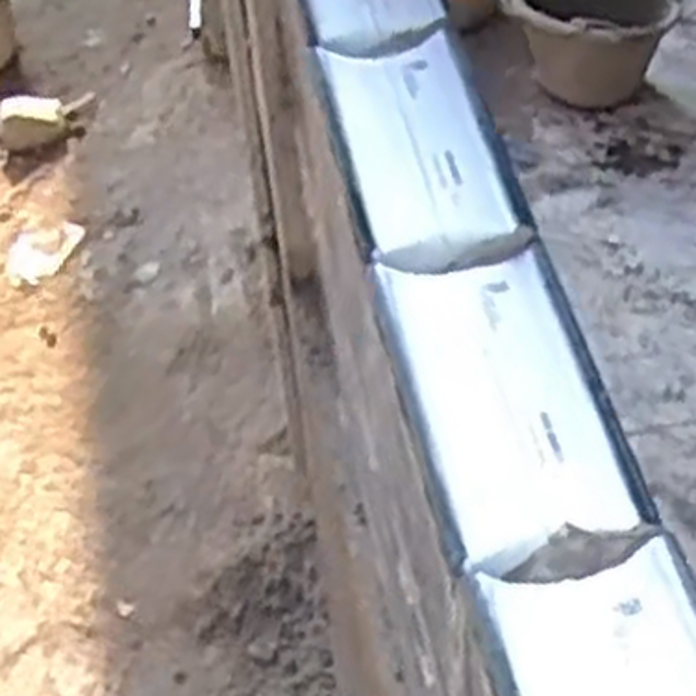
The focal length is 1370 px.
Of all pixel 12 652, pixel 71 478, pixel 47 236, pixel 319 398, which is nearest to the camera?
pixel 319 398

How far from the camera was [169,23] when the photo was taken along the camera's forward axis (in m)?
2.683

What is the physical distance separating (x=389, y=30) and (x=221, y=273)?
1271mm

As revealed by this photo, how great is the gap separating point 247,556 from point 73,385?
436mm

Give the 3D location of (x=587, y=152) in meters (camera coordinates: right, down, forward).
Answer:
(0.367, -0.299, 2.073)

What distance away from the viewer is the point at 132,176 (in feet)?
7.625

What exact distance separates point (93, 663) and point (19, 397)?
0.474 metres

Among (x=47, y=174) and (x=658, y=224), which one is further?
(x=47, y=174)

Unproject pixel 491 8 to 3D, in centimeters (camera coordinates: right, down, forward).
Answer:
(25.5, -60.4, 241.4)

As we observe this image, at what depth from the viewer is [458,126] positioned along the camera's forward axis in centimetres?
75.8

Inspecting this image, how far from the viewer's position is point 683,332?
1.793 m

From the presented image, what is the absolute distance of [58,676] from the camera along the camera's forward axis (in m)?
1.693

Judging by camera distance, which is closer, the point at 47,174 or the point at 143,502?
the point at 143,502

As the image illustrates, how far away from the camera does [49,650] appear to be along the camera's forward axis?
172.2 cm

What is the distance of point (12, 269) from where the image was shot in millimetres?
2199

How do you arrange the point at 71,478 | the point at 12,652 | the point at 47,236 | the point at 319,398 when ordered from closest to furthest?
the point at 319,398 < the point at 12,652 < the point at 71,478 < the point at 47,236

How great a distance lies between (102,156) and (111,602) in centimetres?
90.6

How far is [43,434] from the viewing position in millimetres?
1961

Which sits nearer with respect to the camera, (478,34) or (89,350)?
(89,350)

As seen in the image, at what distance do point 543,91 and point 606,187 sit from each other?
0.663 ft

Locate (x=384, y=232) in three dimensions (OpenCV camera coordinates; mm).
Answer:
(22, -71, 834)

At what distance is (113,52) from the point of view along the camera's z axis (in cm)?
261.7

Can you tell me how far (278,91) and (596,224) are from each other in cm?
98.5
